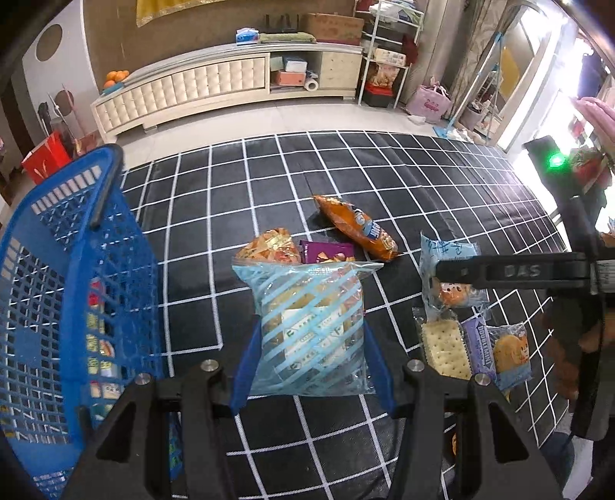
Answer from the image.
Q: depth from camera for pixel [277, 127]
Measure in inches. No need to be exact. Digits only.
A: 44
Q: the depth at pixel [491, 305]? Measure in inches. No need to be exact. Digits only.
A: 9
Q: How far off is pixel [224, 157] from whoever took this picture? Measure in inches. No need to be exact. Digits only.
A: 12
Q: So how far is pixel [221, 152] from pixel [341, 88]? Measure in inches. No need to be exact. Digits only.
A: 56
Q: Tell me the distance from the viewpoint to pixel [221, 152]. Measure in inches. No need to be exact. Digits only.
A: 12
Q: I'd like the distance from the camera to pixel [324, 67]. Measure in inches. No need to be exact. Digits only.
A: 44
